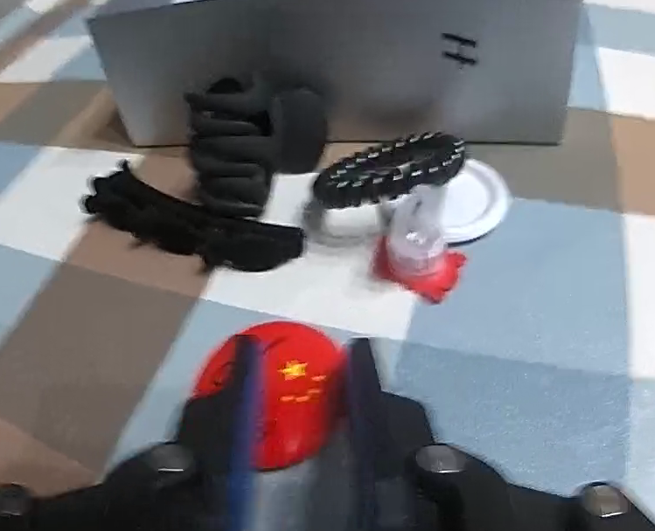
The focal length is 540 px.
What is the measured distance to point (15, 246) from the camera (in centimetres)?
19.2

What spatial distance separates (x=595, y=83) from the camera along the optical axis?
0.702 ft

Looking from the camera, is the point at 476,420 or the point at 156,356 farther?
the point at 156,356

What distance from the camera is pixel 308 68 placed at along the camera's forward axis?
0.18 m

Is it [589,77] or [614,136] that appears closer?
[614,136]

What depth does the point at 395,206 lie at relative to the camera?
6.83 inches

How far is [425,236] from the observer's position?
0.496 feet

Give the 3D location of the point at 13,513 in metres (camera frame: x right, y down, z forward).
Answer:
(-0.046, 0.039, 0.065)

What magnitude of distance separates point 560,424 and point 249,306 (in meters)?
0.09

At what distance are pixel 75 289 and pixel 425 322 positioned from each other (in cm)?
11.7

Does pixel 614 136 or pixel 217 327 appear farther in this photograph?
pixel 614 136

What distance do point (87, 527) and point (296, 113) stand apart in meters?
0.15

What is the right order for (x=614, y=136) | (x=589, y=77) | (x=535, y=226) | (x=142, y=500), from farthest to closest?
(x=589, y=77) > (x=614, y=136) > (x=535, y=226) > (x=142, y=500)

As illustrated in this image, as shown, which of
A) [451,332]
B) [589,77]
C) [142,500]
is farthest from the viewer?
[589,77]

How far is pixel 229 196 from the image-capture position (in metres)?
0.17

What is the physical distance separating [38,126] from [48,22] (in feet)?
0.64

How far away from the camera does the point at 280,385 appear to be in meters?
0.13

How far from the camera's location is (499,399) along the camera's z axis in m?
0.13

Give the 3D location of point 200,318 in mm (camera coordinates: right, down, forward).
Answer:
(-38, 16, 159)

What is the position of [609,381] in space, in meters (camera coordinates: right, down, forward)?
(0.074, 0.032, 0.127)

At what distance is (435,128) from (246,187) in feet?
0.25

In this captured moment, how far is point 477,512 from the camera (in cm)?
6.9
